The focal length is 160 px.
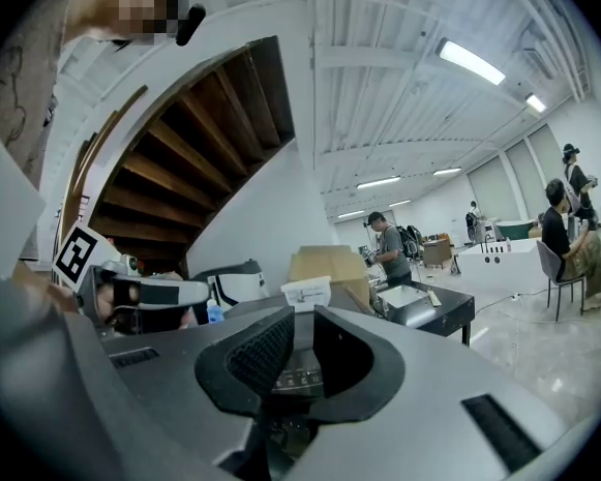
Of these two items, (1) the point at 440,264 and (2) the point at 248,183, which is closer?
(2) the point at 248,183

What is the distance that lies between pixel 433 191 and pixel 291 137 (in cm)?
510.8

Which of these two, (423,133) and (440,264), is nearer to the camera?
(423,133)

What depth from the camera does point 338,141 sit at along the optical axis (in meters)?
2.208

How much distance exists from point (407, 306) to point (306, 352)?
918 mm

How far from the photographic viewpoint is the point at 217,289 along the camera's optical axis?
46.42 inches

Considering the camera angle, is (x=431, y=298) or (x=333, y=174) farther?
(x=333, y=174)

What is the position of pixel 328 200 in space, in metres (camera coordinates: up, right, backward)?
(1.179, 0.822, -4.429)

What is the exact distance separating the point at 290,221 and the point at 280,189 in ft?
1.367

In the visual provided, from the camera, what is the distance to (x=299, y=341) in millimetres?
319

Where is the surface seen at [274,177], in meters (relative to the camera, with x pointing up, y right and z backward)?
(0.784, -0.322, -1.829)

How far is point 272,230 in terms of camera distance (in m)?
1.808

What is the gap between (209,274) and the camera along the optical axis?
1.216m

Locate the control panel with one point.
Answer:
(298, 380)

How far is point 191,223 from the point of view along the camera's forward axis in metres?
1.535

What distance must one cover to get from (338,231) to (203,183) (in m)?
4.323

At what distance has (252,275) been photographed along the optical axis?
1.354 m

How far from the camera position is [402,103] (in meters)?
1.442
